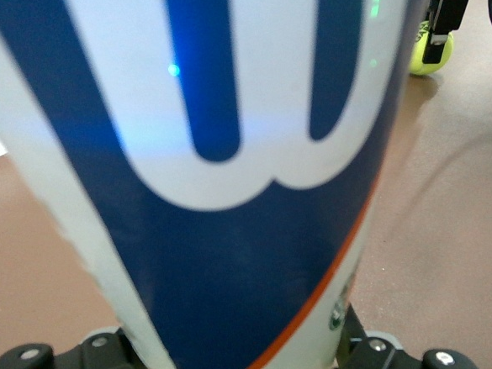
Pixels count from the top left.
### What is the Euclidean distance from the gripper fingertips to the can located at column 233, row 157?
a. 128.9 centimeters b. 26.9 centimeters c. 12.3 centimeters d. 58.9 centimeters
c

